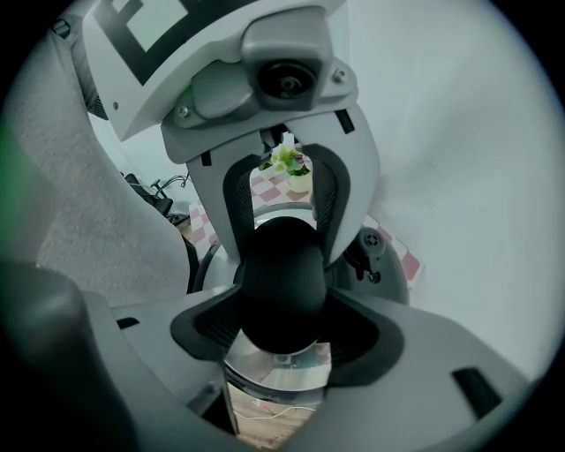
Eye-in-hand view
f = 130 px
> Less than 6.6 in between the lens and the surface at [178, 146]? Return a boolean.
True
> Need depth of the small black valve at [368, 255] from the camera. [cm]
9.8 cm.
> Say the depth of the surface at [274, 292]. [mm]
75 mm.
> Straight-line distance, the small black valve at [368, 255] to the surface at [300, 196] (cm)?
45.1 cm.
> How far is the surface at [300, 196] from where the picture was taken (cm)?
52.9 cm.
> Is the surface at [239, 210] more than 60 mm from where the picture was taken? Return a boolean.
True
